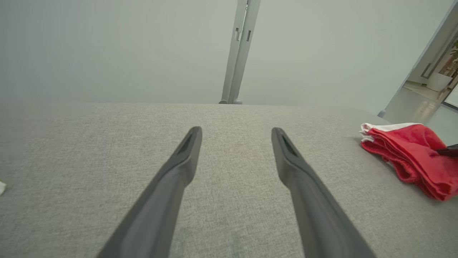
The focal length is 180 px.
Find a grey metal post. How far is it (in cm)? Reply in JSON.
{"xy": [241, 55], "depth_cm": 64.6}
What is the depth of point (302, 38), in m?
0.674
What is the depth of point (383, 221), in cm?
19.3
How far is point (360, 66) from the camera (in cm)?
82.8
